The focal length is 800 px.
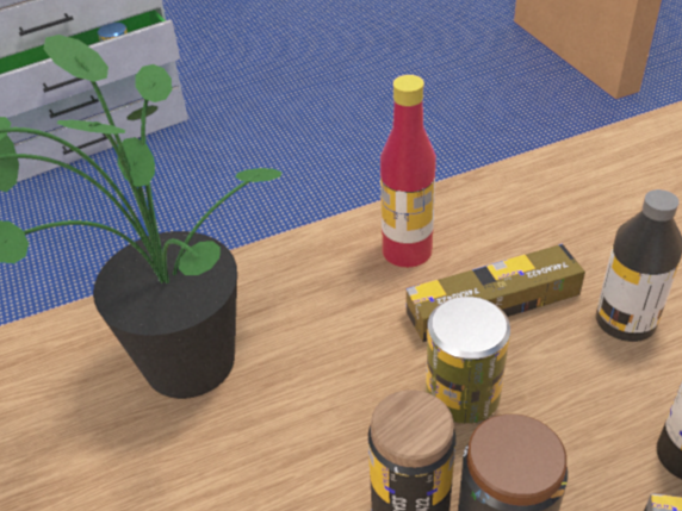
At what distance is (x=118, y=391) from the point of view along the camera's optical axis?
0.831 meters

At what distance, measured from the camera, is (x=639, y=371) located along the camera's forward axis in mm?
818

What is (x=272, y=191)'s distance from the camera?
7.003 ft

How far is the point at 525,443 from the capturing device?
23.84 inches

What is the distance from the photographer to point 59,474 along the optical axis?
2.500 feet

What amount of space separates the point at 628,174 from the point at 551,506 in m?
0.577

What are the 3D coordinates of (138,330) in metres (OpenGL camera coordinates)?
(-0.185, -0.069, -0.722)

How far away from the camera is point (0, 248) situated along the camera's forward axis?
62.9 cm

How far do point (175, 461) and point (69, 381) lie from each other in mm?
165

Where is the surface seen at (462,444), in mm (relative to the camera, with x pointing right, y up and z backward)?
(115, -181, -765)

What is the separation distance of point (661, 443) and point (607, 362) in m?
0.111

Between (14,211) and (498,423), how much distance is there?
6.016 feet

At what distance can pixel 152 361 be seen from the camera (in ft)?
2.492

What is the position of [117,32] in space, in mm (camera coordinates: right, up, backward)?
(-582, 580, -2064)

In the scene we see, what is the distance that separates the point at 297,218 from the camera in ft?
6.722

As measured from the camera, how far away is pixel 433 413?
24.46 inches
